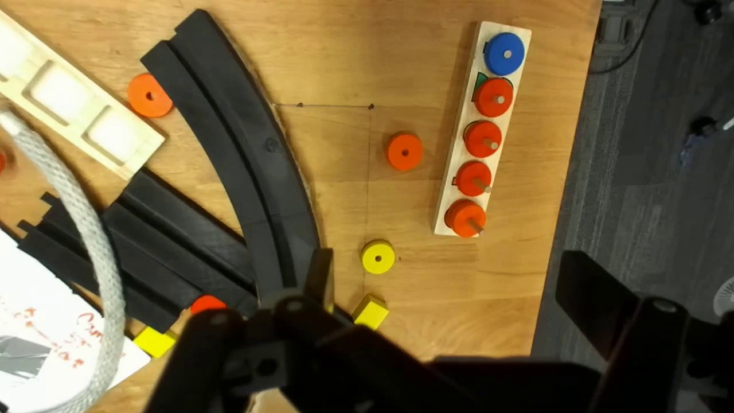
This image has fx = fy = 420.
| nearer of the light-brown worktop seen at (447, 299) and the curved track seen at (249, 149) | The curved track |
| closer to viewer the cube seen at (372, 312) vs the blue disc seen at (499, 57) | The blue disc |
| point (469, 179) depth | 43.2 cm |
| the pale board seen at (467, 116) z distance from camera | 41.9 cm |
| farther from viewpoint point (670, 208) vs point (369, 92) | Point (670, 208) |
| the paper seen at (58, 344) depth (from camera) | 42.3 cm |
| estimated depth of point (184, 288) | 42.6 cm |
